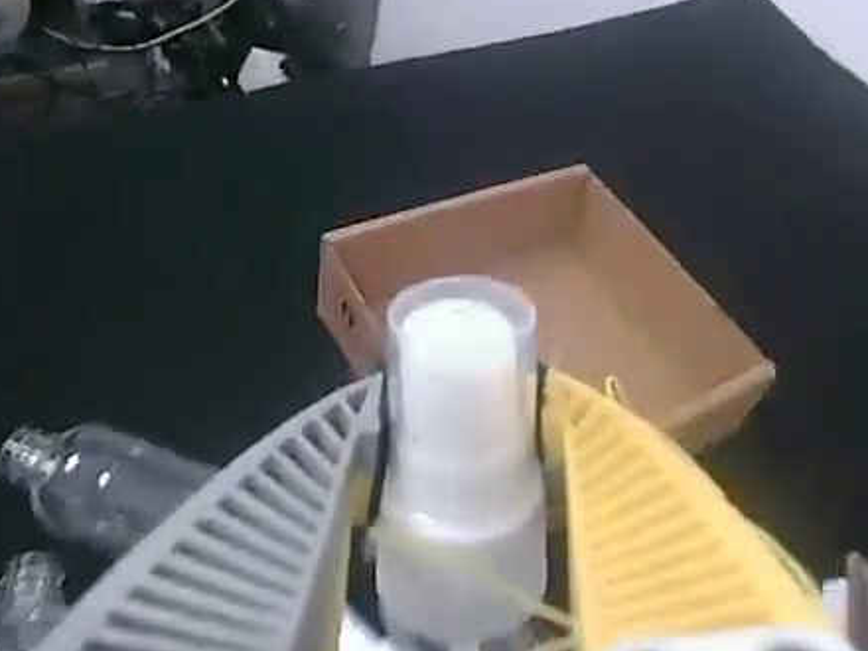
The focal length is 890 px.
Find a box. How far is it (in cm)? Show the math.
Position in the image: (452, 217)
Edges: (324, 237), (743, 331)
Size in pixels = √((743 − 324)² + (331 − 237)²) = 429 px
Physical size ≈ 21.4 cm
Distance = focal length × physical size / size in pixels = 890 × 21.4 / 429 = 44.4 cm
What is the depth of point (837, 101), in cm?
69.4
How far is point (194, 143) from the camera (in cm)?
53.1
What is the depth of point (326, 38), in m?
1.457
